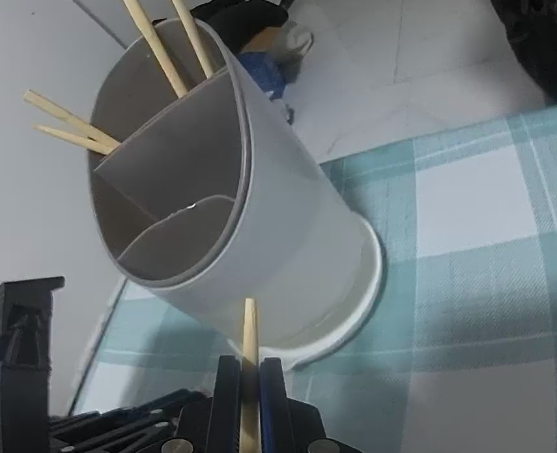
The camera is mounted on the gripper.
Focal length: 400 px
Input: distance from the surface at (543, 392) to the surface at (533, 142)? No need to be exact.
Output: 16 centimeters
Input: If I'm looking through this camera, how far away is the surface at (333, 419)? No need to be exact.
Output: 19 centimeters
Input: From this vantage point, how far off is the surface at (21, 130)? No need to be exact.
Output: 93 centimeters
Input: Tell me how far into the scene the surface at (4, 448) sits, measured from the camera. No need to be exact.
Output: 10 centimeters
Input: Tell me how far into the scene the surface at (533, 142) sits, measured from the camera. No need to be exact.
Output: 22 centimeters
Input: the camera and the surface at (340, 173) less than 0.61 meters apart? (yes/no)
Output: yes
